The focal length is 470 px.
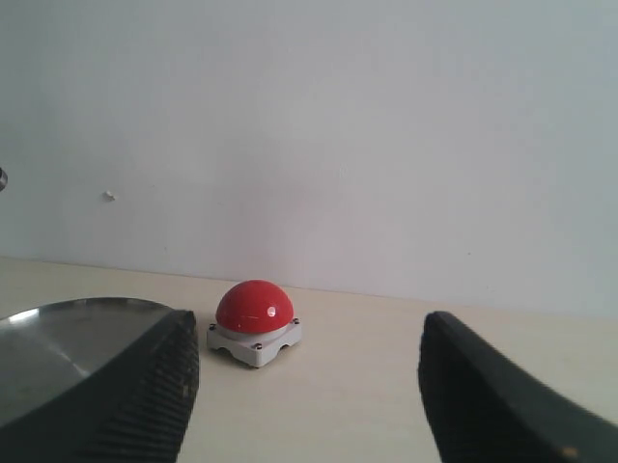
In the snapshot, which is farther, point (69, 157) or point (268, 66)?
point (69, 157)

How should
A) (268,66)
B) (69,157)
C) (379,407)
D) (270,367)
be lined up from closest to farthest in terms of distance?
(379,407) < (270,367) < (268,66) < (69,157)

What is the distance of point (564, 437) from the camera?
0.219ft

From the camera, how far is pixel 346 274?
706 millimetres

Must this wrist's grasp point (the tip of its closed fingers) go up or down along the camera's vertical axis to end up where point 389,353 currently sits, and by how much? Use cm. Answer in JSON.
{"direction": "down", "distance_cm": 13.0}

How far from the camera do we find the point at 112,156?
72.6cm

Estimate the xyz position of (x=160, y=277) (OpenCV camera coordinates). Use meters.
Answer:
(-0.231, 0.101, 0.751)

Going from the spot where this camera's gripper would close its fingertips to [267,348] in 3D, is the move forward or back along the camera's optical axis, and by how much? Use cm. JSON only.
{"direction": "forward", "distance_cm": 39.9}

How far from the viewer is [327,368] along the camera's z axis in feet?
1.72

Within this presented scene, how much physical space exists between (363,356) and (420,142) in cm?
28.4

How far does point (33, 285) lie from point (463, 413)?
2.507 feet

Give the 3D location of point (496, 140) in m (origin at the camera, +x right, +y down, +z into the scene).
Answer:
(0.241, -0.093, 0.611)

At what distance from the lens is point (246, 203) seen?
2.309 feet

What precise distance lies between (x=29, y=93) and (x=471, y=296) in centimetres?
71.7

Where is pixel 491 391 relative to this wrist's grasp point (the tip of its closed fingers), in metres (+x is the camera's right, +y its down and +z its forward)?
(0.030, -0.003, -0.038)

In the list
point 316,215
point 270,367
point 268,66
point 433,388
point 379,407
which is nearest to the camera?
point 433,388

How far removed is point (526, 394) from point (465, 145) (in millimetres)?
577

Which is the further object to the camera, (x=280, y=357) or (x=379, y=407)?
(x=280, y=357)

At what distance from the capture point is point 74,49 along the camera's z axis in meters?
0.69

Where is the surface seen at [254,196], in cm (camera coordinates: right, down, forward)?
(-7.8, -2.5, 69.8)

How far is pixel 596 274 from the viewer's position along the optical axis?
0.64 meters

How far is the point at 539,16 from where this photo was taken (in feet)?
1.85

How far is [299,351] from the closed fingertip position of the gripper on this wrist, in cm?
45.3

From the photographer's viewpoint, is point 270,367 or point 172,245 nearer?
point 270,367

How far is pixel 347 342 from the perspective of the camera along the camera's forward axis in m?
0.58

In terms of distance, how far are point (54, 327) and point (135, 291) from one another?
0.13 metres

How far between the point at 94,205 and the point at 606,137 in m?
0.73
